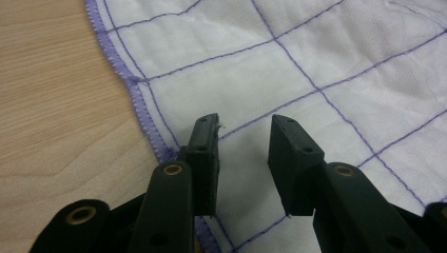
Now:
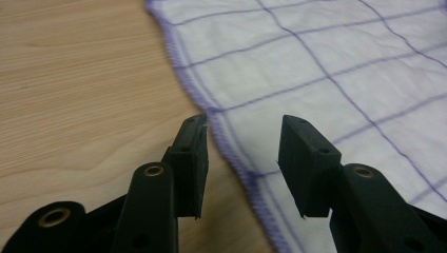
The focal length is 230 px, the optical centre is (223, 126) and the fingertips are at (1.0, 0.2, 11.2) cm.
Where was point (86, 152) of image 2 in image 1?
[50, 154]
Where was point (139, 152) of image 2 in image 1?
[113, 150]
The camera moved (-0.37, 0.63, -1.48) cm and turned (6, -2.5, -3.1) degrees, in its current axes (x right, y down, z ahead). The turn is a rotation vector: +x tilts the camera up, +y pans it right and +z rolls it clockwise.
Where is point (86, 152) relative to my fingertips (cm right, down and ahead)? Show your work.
Same point in image 1: (50, 154)
Lens distortion: small
With the camera's turn undone = (50, 154) rotated by (-6, 2.5, 3.1) degrees = (61, 168)
Disparity in x = 61 - 86 = -25 px
Pixels from centre = 61 - 223 = -162 px
Depth = (focal length * move right - pixels from centre * move ahead) / disparity = (230 * (-0.37) - (-162) * (-1.48)) / (-25) = (-85.1 - 239.76) / (-25) = -324.86 / (-25) = 13.0 cm
Right of the camera = (x - centre x) * depth / focal length = (86 - 223) * 13.0 / 230 = -7.7 cm
Down from the camera = (y - centre y) * depth / focal length = (152 - 126) * 13.0 / 230 = 1.5 cm
From the fingertips = (right, down, depth) - fingertips = (-7.7, 1.5, 13.0) - (1.0, 0.2, 11.2) = (-8.7, 1.3, 1.8) cm
Between the fingers? no
